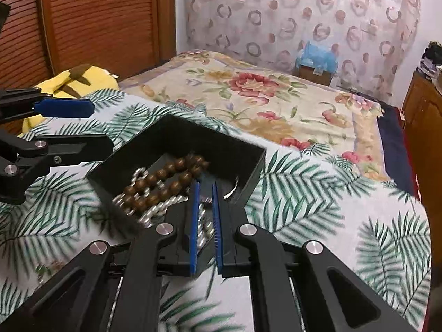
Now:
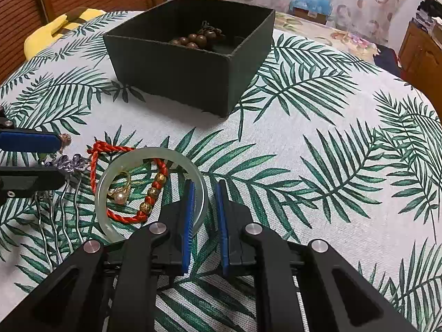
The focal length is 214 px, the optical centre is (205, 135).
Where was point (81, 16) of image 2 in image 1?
[83, 75]
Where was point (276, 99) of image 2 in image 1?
hidden
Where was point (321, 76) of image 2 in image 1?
[306, 216]
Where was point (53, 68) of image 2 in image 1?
hidden
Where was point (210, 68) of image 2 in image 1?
hidden
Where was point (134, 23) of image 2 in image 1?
[117, 157]
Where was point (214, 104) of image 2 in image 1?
hidden
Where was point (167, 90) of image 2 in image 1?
hidden
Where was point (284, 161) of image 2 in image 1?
[242, 320]
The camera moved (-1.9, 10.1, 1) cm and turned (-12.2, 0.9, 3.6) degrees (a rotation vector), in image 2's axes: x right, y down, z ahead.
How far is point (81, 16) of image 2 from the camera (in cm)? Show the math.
Match in image 1: (83, 75)
Lens distortion: too large to triangulate
Depth ≈ 57.8 cm
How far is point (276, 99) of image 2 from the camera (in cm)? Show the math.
Match in image 1: hidden, so can't triangulate
Depth ≈ 18.4 cm
